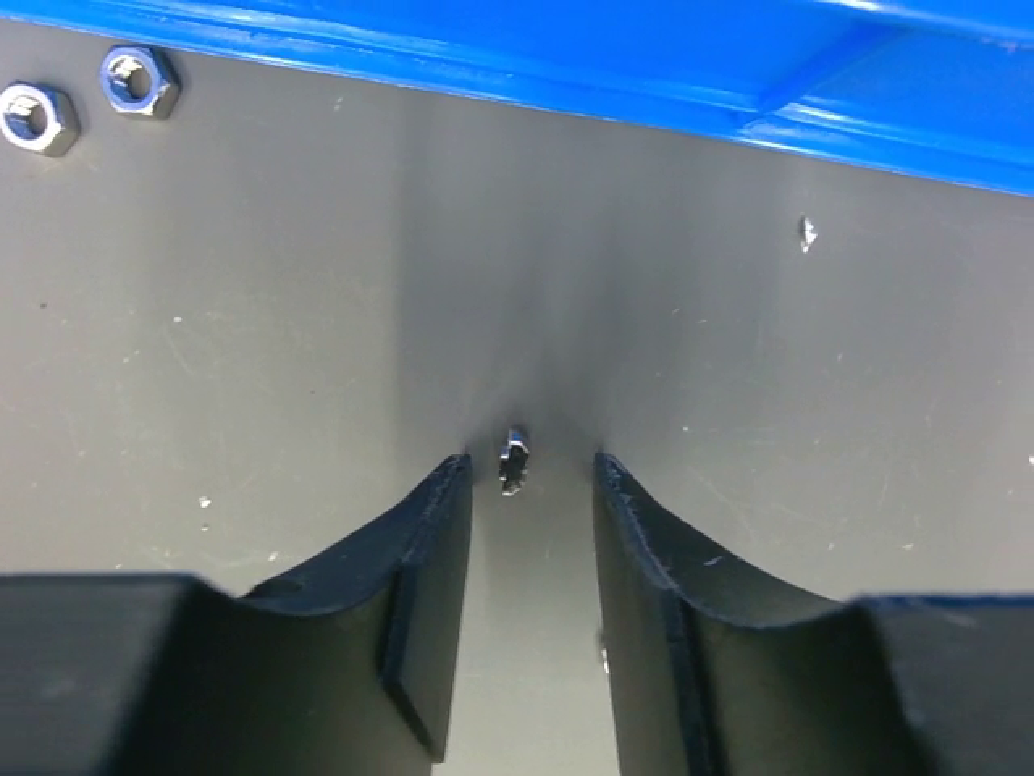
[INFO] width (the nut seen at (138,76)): 16mm
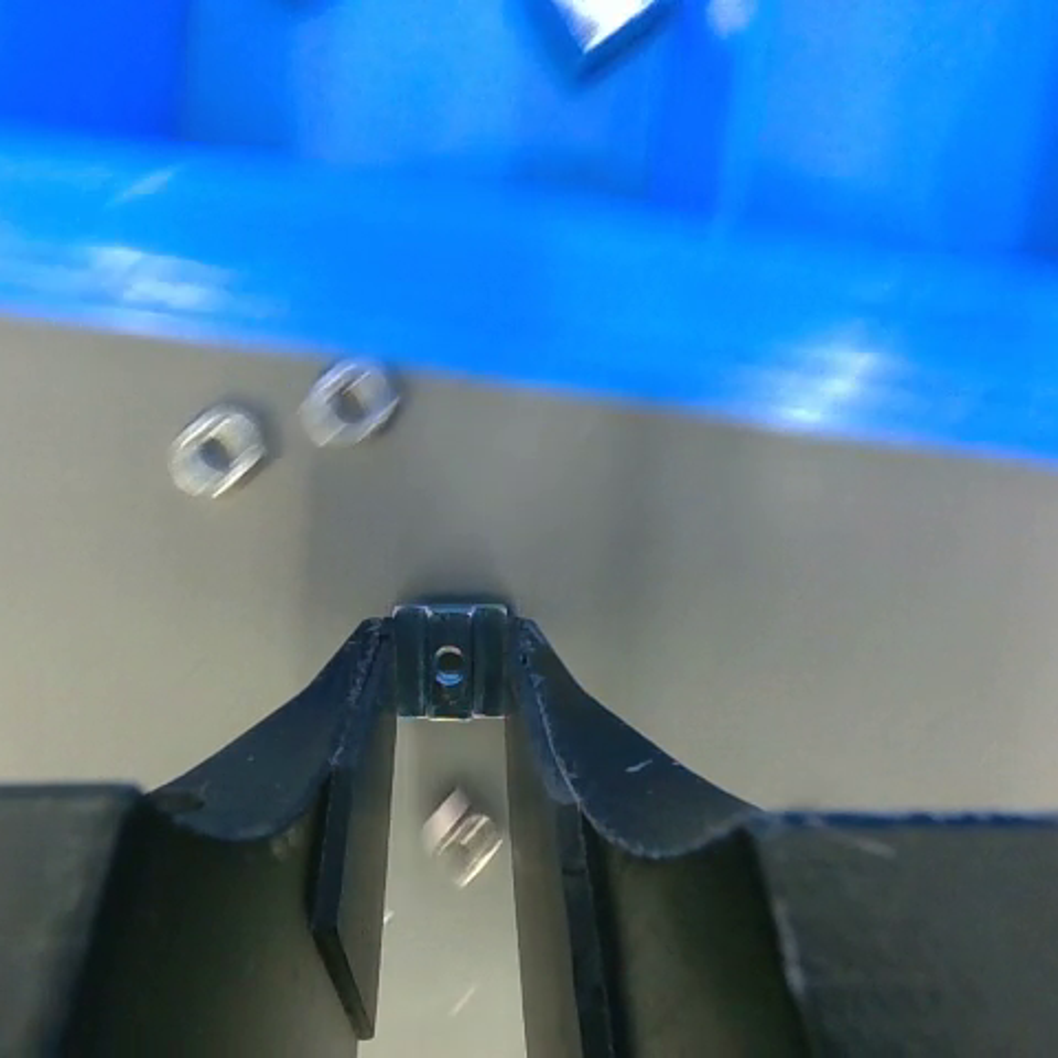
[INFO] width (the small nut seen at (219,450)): 14mm
